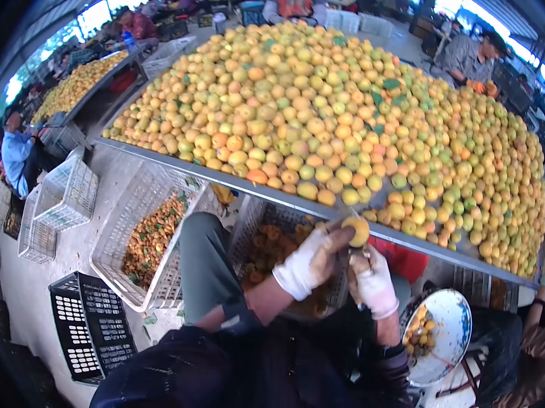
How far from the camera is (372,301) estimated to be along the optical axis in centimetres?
26.9

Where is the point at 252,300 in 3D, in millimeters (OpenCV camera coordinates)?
(-31, 144, 289)

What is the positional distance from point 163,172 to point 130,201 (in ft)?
0.697

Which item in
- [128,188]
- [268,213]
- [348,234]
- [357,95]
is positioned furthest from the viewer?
[268,213]

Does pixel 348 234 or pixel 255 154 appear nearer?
pixel 348 234

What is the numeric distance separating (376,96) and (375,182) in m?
0.277

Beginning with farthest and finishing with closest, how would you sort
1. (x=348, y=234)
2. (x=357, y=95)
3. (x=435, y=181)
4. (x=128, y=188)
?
(x=128, y=188) → (x=357, y=95) → (x=435, y=181) → (x=348, y=234)

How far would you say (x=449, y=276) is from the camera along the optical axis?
0.735 m

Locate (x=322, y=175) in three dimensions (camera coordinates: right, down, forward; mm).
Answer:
(121, -70, 496)

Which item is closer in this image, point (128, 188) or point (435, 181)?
point (435, 181)

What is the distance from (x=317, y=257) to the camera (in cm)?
28.1

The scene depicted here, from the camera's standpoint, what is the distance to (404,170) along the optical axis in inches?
19.70

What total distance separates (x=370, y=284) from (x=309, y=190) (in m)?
0.258

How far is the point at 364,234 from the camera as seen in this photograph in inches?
11.04

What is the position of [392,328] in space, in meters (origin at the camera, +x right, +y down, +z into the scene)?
(0.189, 0.200, 0.249)

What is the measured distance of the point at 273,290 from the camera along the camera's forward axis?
29.7 cm

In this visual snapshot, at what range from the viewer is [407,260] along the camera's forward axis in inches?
29.20

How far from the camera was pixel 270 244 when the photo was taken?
800mm

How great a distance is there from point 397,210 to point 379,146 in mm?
207

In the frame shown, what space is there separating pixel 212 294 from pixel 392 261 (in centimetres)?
77.8

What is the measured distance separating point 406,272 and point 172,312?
3.389 ft

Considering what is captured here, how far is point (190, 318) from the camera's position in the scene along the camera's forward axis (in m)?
0.401
